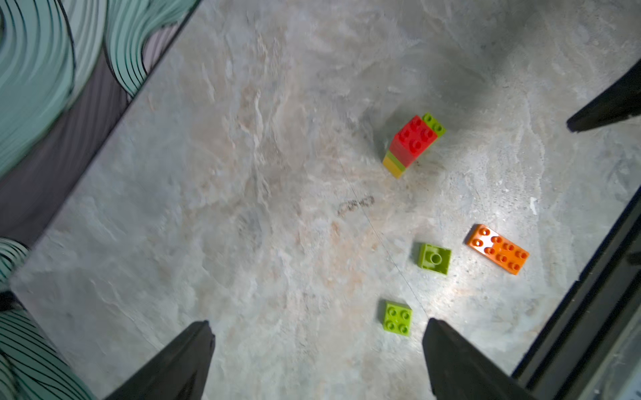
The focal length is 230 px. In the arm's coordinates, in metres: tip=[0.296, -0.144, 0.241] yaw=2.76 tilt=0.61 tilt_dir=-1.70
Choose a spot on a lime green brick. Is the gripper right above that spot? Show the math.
Lime green brick: pixel (397, 322)
Spot straight below the gripper: (345, 261)
Offset right in the image ≈ 0.066 m
Offset up in the image ≈ -0.071 m
Image right, in the arm's axes = (cos(yaw), sin(yaw)) = (cos(2.76), sin(2.76)) = (-0.928, 0.372)
Image up, in the arm's axes = (-sin(yaw), cos(yaw)) = (-0.372, -0.928)
Move = offset right × image right + offset up × image up = 0.066 × (-0.928, 0.372) + (-0.071) × (-0.372, -0.928) = (-0.035, 0.090) m
New position = tip + move = (0.296, -0.144) + (-0.035, 0.090) = (0.261, -0.054) m
Distance to move = √((-0.035)² + 0.090²) = 0.097 m
Lined up (within 0.02 m)? 0.097 ≥ 0.02, so no
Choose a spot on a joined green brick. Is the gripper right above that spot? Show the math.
Joined green brick: pixel (435, 256)
Spot straight below the gripper: (345, 261)
Offset right in the image ≈ 0.118 m
Offset up in the image ≈ 0.009 m
Image right, in the arm's axes = (cos(yaw), sin(yaw)) = (cos(2.76), sin(2.76)) = (-0.928, 0.372)
Image up, in the arm's axes = (-sin(yaw), cos(yaw)) = (-0.372, -0.928)
Move = offset right × image right + offset up × image up = 0.118 × (-0.928, 0.372) + 0.009 × (-0.372, -0.928) = (-0.113, 0.036) m
New position = tip + move = (0.296, -0.144) + (-0.113, 0.036) = (0.183, -0.108) m
Distance to move = √((-0.113)² + 0.036²) = 0.119 m
Lined up (within 0.02 m)? 0.119 ≥ 0.02, so no
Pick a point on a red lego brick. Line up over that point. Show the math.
Red lego brick: pixel (415, 138)
Spot straight below the gripper: (345, 261)
Offset right in the image ≈ 0.079 m
Offset up in the image ≈ 0.131 m
Image right, in the arm's axes = (cos(yaw), sin(yaw)) = (cos(2.76), sin(2.76)) = (-0.928, 0.372)
Image up, in the arm's axes = (-sin(yaw), cos(yaw)) = (-0.372, -0.928)
Move = offset right × image right + offset up × image up = 0.079 × (-0.928, 0.372) + 0.131 × (-0.372, -0.928) = (-0.122, -0.092) m
New position = tip + move = (0.296, -0.144) + (-0.122, -0.092) = (0.174, -0.236) m
Distance to move = √((-0.122)² + (-0.092)²) = 0.153 m
Lined up before the move (within 0.02 m)? 0.153 ≥ 0.02, so no
